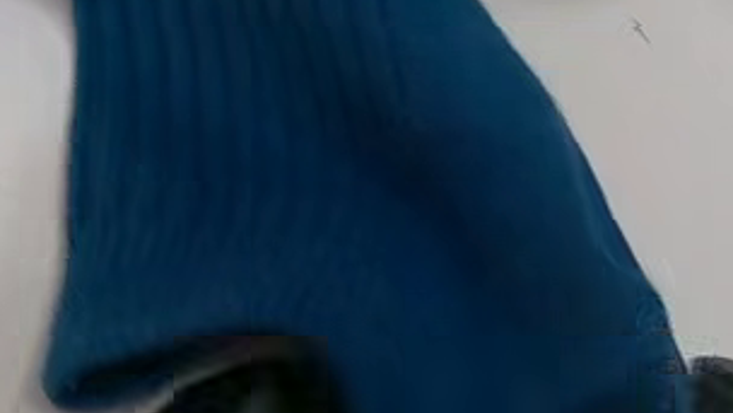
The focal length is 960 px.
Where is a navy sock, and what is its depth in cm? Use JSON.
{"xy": [321, 158], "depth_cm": 10.5}
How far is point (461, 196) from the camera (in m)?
0.106
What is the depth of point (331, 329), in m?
0.099
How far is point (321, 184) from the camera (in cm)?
10.4
